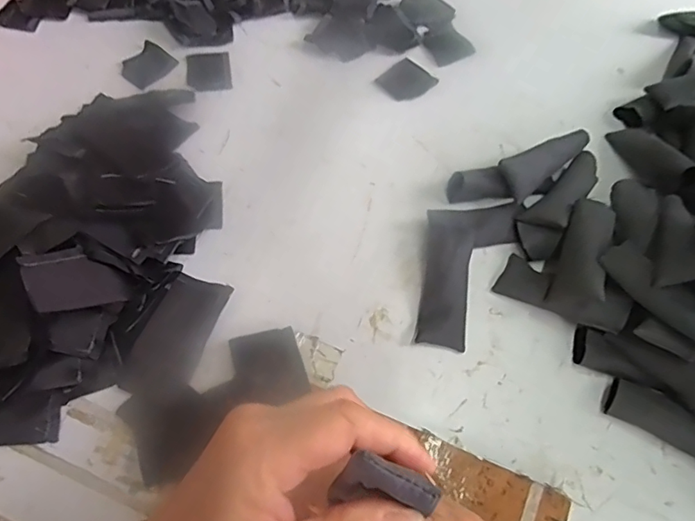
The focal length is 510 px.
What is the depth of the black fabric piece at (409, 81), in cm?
56.2
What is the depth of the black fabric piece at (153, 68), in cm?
56.2
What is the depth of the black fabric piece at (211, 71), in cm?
56.4
